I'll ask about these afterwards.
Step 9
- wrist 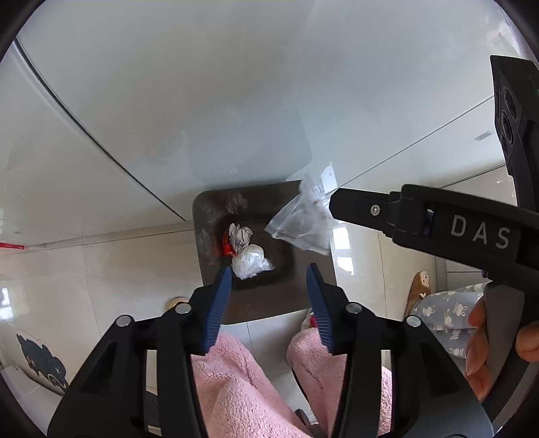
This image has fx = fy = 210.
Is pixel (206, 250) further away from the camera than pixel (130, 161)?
yes
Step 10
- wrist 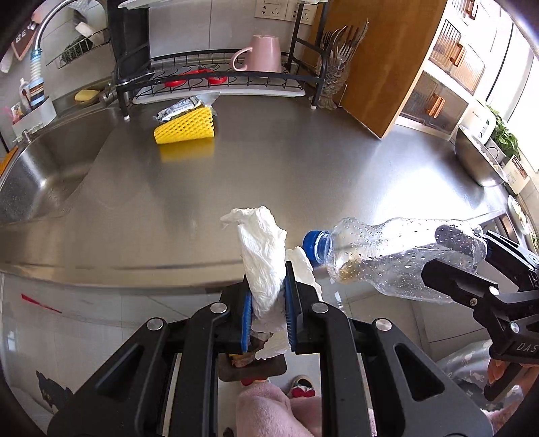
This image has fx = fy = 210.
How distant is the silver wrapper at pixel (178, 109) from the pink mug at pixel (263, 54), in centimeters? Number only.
22.9
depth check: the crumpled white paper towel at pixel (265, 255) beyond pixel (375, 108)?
no
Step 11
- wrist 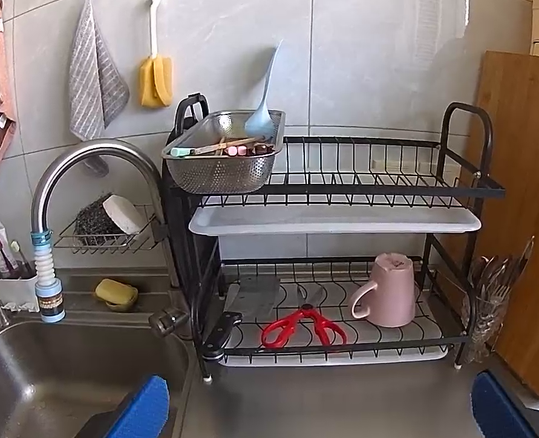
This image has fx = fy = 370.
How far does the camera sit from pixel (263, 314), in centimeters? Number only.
61.0
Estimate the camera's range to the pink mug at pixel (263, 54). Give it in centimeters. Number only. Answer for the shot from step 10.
33.8
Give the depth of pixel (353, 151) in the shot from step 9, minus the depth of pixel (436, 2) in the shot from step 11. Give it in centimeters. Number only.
-25.9
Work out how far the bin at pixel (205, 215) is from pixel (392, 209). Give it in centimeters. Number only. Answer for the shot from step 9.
25.7
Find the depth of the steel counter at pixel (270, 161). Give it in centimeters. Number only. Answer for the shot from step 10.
27.9
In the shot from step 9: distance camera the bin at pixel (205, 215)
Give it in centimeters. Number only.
29.0
